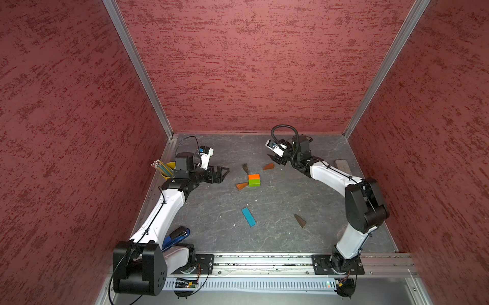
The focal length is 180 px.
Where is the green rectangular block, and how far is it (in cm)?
(252, 182), 96.8 cm
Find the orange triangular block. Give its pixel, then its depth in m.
(240, 186), 0.960 m
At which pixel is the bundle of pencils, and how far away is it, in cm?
(164, 168), 89.2 cm
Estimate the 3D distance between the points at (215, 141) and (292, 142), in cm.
60.0
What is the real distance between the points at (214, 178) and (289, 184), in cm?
44.3
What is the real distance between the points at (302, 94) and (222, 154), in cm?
58.2
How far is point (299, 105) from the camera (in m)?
1.08
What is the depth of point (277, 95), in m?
1.02
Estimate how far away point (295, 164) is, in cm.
73.3
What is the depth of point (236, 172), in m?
1.04
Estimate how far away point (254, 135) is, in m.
1.24
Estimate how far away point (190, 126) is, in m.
1.23
